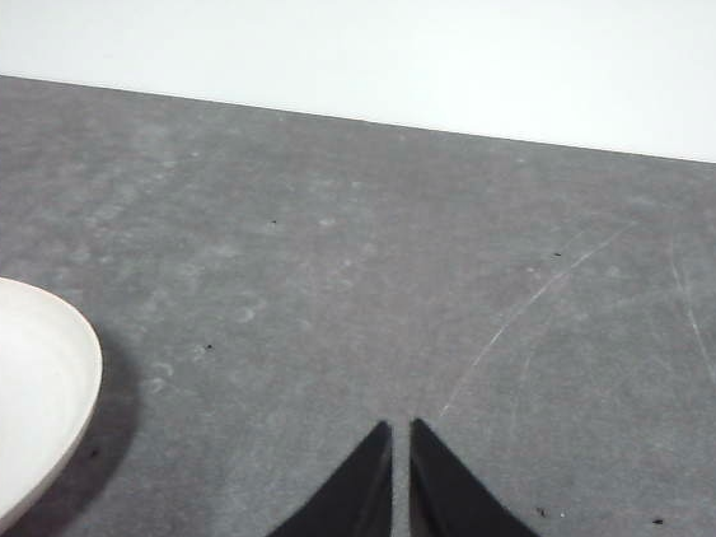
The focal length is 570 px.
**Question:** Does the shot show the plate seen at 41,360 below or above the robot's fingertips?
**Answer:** Above

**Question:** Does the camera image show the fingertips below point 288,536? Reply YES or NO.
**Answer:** NO

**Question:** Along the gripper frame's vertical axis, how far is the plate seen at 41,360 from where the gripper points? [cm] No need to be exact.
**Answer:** 6 centimetres down

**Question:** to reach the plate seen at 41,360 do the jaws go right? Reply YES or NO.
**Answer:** NO

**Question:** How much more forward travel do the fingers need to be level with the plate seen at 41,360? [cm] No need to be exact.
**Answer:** Around 15 centimetres

